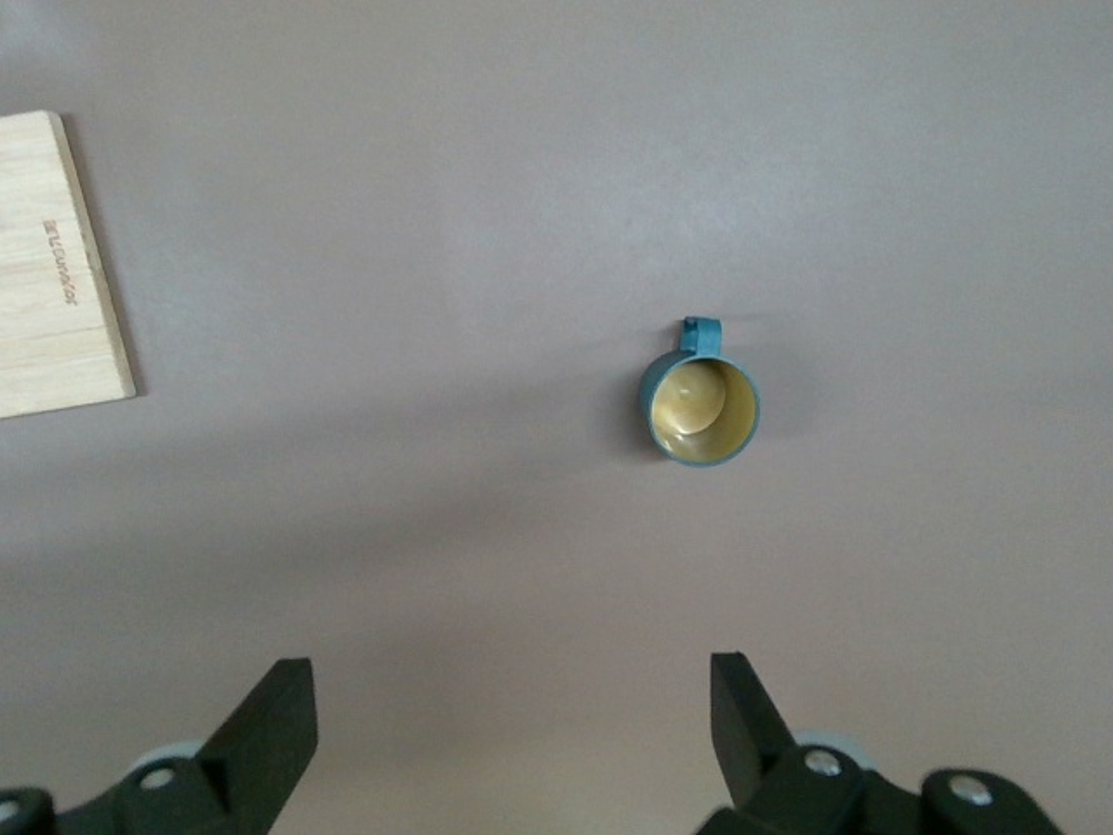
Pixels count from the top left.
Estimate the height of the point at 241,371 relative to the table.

0 centimetres

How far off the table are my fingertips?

43 centimetres

